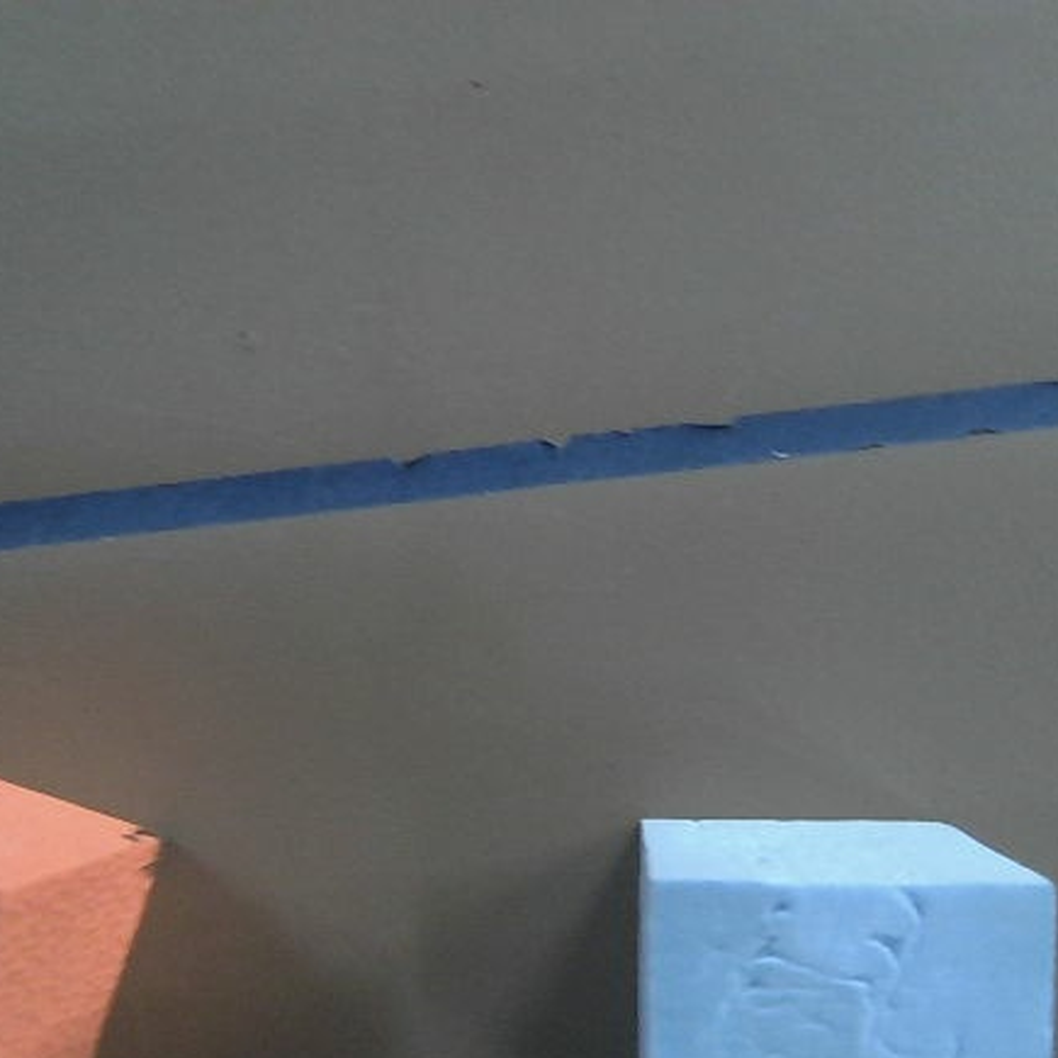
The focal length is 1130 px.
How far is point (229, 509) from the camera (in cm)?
22.6
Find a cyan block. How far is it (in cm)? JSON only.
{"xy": [845, 978], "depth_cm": 16.3}
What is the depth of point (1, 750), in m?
0.222
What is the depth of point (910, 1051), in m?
0.162
